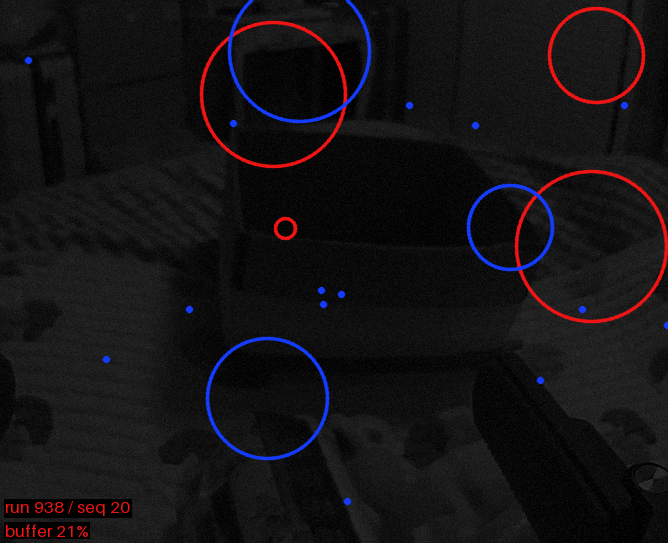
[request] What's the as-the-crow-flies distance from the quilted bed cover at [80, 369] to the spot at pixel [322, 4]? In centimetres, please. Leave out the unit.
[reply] 223
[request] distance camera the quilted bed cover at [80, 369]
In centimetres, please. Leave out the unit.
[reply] 34
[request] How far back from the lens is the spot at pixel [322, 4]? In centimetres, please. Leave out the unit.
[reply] 222
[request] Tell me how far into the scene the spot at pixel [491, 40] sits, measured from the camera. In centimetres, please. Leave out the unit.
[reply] 237
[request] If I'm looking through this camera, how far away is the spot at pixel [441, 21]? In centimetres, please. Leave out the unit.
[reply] 251
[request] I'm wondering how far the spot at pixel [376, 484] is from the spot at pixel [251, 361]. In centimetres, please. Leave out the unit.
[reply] 15
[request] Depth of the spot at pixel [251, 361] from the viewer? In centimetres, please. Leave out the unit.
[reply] 38
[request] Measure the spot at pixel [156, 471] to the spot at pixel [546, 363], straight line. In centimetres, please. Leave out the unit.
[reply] 31
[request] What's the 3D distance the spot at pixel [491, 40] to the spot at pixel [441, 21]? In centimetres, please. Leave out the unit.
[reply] 30
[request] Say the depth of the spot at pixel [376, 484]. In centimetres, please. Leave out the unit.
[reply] 26
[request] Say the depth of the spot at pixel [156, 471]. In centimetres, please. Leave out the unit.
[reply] 30
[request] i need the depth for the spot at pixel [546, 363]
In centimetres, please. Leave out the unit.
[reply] 44
